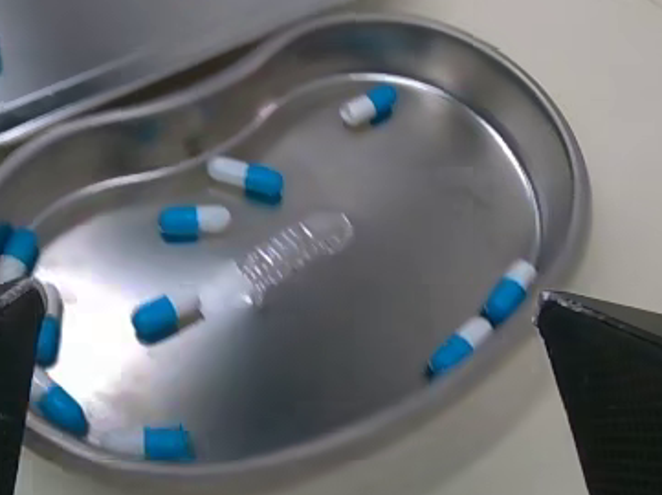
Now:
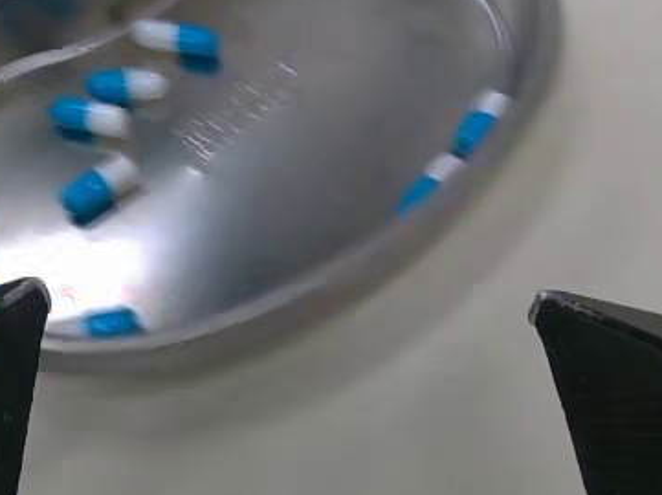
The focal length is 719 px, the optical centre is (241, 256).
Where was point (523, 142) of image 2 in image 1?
hidden
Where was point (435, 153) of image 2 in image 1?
[468, 316]
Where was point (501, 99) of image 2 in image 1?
[531, 272]
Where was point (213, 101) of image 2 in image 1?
[273, 240]
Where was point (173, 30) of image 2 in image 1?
[243, 168]
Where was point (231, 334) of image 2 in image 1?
[275, 473]
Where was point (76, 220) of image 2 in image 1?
[143, 339]
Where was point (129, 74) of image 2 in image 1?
[201, 205]
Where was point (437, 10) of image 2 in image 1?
[480, 176]
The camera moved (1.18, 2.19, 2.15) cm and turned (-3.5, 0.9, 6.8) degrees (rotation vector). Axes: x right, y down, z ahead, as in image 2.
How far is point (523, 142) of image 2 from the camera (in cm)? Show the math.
Match in image 1: hidden, so can't triangulate
Depth ≈ 17.2 cm
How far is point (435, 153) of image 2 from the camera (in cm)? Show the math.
Match in image 1: (468, 316)
Lens distortion: small
Corrected for the turn = (468, 316) rotated by (3.5, -0.9, -6.8) degrees = (458, 245)
Disparity in y = 245 - 153 = 92 px
Pixels from centre = 245 - 256 = -11 px
Depth = (focal length × move down - pixels from centre × move ahead) / disparity = (719 × 2.19 - (-11) × 2.15) / 92 = (1574.61 - (-23.65)) / 92 = 1598.26 / 92 = 17.4 cm
